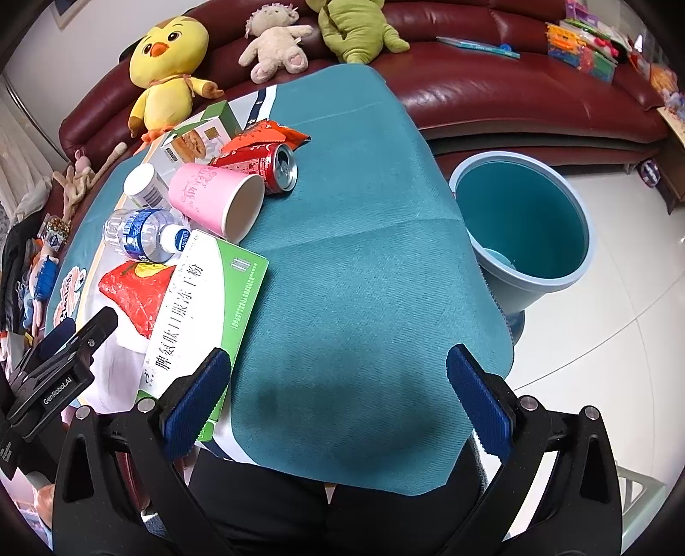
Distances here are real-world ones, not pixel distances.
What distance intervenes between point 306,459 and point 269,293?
0.483 feet

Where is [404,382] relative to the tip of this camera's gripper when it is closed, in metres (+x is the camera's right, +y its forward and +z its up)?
(0.046, 0.043, -0.039)

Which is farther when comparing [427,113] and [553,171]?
[427,113]

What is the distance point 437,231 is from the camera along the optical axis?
0.718ft

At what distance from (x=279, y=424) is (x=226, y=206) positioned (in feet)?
0.599

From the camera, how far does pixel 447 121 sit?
1.659 feet

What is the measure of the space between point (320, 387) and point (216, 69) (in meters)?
1.108

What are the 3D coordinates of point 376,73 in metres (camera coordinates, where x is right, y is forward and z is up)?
(0.074, 0.402, 0.400)

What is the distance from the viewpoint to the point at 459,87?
47.1 centimetres

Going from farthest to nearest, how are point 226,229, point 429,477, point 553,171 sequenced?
point 553,171 > point 226,229 > point 429,477

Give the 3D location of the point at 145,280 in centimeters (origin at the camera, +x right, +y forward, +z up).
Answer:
(-19.5, 21.4, -0.4)

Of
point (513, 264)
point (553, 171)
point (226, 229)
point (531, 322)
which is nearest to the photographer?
point (226, 229)

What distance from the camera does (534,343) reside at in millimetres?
558

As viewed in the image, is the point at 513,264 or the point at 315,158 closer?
the point at 315,158

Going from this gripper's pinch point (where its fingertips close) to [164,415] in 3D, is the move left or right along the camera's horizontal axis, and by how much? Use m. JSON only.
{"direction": "left", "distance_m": 0.056}

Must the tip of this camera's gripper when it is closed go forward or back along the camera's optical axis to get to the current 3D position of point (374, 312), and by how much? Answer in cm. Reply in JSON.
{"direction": "forward", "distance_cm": 7.1}

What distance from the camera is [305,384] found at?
0.612 ft

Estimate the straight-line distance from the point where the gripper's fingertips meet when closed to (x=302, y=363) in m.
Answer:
0.077

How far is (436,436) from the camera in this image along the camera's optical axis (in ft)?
0.504

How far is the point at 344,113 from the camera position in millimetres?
340

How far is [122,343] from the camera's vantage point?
0.216m

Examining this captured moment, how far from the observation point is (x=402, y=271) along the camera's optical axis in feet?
0.686

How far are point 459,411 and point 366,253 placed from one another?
14.9 cm

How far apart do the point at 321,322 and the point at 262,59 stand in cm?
92.0

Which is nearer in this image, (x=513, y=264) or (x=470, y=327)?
(x=470, y=327)

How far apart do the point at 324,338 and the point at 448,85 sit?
64.9 cm

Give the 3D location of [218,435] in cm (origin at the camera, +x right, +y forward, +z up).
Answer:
(-10.4, 17.9, -13.7)
